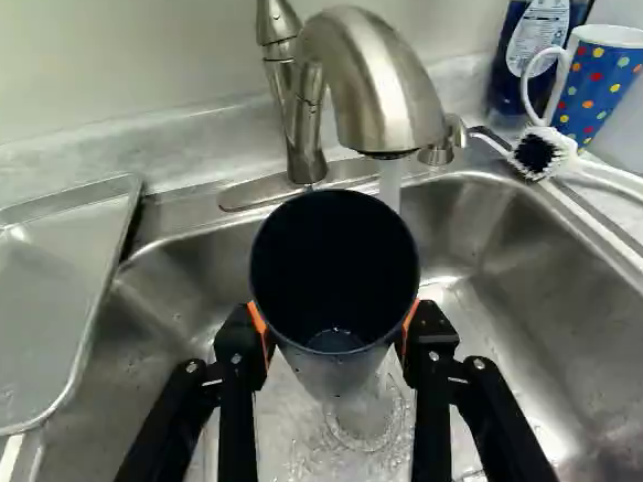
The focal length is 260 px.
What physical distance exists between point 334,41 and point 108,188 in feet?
1.358

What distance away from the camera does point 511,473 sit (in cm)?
8.0

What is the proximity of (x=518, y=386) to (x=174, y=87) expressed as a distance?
628 millimetres

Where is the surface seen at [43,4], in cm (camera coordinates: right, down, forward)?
(-29.9, -25.4, 27.6)

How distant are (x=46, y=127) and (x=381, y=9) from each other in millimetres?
473

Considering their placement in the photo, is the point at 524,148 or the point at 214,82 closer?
the point at 524,148

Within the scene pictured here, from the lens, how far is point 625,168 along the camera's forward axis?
1.077 ft

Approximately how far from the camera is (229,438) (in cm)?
9.2

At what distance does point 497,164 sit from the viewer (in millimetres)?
367

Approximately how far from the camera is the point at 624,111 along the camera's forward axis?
0.315m

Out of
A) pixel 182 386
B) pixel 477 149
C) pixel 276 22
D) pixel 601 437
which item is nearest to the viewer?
pixel 182 386

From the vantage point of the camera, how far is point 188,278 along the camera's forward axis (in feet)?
1.262

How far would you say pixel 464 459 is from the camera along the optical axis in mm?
322

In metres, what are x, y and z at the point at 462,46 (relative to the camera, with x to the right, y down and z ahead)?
(0.216, -0.297, 0.392)

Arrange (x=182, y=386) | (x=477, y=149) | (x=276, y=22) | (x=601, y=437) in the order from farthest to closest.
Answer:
(x=477, y=149), (x=601, y=437), (x=276, y=22), (x=182, y=386)

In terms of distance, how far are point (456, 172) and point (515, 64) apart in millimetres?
169

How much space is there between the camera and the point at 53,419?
0.706 feet

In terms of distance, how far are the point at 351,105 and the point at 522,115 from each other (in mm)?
415

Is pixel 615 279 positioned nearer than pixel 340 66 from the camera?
No

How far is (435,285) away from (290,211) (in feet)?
1.392

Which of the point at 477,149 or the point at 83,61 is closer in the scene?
the point at 83,61

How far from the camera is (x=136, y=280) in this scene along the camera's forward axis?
32.9 cm

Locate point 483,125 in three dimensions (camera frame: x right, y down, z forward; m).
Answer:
(0.277, -0.198, 0.439)
